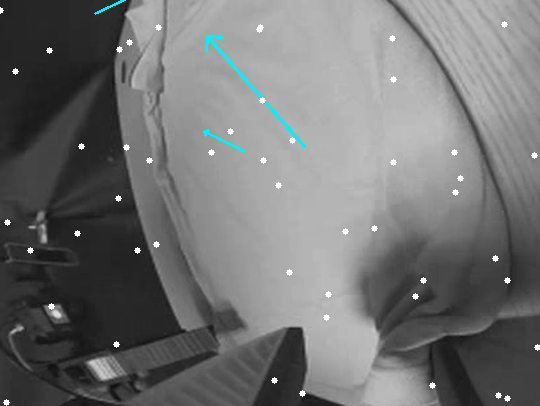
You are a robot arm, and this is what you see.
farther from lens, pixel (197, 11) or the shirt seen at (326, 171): pixel (197, 11)
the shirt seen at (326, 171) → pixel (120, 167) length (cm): 103.4
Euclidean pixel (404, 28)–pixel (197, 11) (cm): 26.1
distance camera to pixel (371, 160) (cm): 18.3
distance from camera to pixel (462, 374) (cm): 11.2
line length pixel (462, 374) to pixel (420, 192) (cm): 7.6
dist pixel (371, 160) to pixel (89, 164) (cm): 107.3
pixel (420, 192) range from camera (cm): 14.8
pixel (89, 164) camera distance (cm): 109.8
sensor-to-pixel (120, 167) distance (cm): 114.5
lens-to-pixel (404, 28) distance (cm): 14.2
